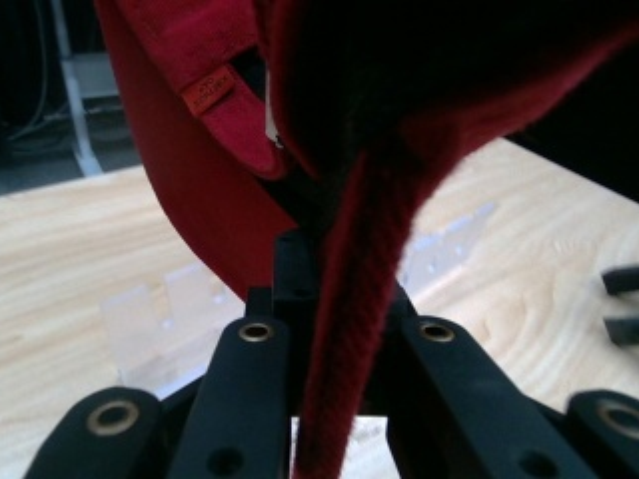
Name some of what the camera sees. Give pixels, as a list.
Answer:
- red cloth (354, 330)
- small red label (210, 92)

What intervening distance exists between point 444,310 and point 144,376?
30.2 centimetres

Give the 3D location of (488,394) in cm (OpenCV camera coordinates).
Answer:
(2.3, 2.1, 6.2)

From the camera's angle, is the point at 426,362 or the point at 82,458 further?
the point at 426,362

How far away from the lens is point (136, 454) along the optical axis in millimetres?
50

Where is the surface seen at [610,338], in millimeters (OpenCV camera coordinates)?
(306, 105, 488)

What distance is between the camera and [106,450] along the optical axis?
50 millimetres

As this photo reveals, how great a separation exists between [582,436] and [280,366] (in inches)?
1.62

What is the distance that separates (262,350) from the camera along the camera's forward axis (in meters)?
0.070

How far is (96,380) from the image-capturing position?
1.135ft

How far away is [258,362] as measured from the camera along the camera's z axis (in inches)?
2.62

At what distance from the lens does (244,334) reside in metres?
0.075

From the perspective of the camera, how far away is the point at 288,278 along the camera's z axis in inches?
3.60

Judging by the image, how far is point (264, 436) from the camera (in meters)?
0.053
